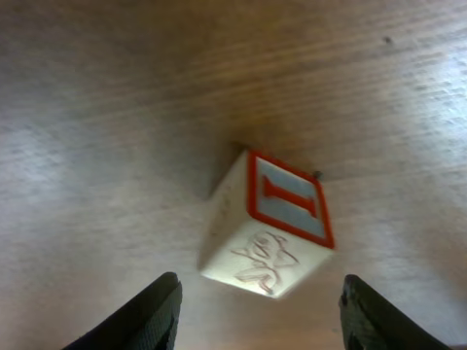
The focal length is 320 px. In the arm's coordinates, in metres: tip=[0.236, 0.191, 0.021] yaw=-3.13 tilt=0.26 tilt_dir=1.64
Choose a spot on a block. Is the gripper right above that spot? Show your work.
Block: at (269, 244)
Going straight down, the gripper lands at: (258, 287)
Gap right in the picture ~ 0.003 m
Gap up in the picture ~ 0.020 m
Picture right, in the arm's axes = (cos(yaw), sin(yaw)) = (cos(-3.13), sin(-3.13)) = (-1.000, -0.012)
Picture up, in the arm's axes = (-sin(yaw), cos(yaw)) = (0.012, -1.000)
Move = gap right * picture right + gap up * picture up = 0.003 * (-1.000, -0.012) + 0.020 * (0.012, -1.000) = (-0.003, -0.020) m
New position = tip + move = (0.236, 0.191) + (-0.003, -0.020) = (0.233, 0.171) m
Distance to move = sqrt((-0.003)**2 + (-0.020)**2) = 0.02022 m
Lined up (within 0.02 m)? 0.02022 >= 0.02, so no
